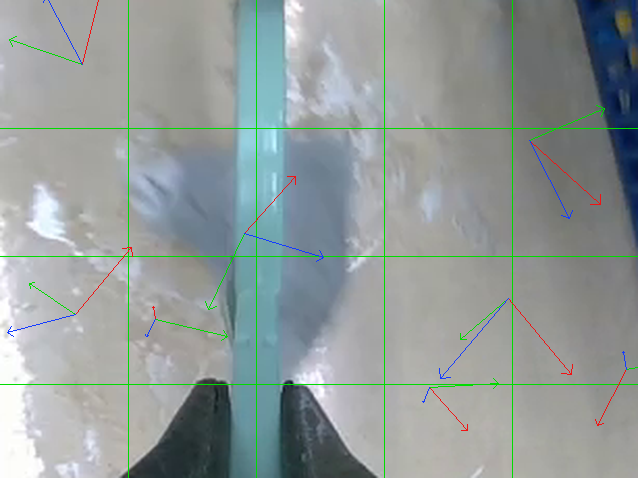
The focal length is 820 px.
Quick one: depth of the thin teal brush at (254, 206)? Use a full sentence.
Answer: The photo places the thin teal brush at (254, 206) at a depth of 0.156 m.
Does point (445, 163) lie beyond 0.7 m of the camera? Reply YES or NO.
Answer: NO
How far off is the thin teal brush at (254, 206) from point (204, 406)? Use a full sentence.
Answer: The thin teal brush at (254, 206) lies at a distance from point (204, 406) of about 0.044 m.
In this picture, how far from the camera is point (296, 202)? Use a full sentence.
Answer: The camera's distance to point (296, 202) comes out to 0.364 m.
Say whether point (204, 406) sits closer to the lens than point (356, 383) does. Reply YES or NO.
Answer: YES
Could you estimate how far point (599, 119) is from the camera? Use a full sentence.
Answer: The depth of point (599, 119) is 0.382 m.
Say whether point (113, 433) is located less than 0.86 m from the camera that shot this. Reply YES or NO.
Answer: YES
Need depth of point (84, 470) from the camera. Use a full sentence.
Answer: Along the camera's viewing axis, point (84, 470) is 0.351 m out.
